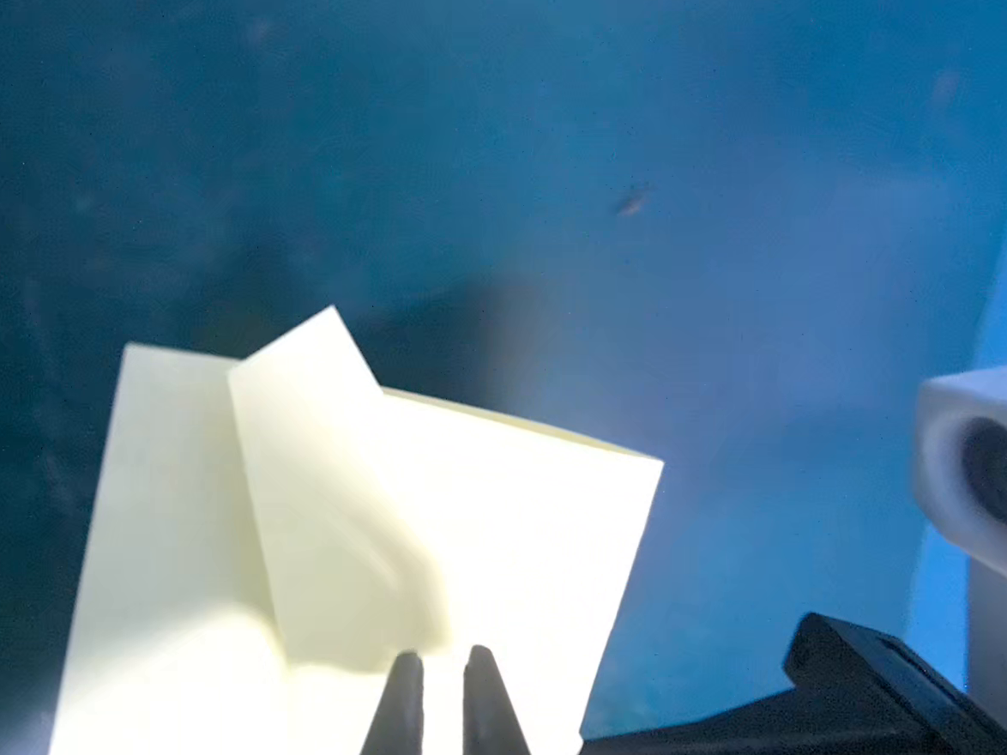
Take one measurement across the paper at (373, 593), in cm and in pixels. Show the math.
Actual size ≈ 9.8 cm
Edges: (89, 540), (606, 637)
Size in the image = √((606 - 89)² + (637 - 540)²) = 526 px
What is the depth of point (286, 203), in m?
0.102
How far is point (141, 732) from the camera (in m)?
0.094
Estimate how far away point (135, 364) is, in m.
0.088
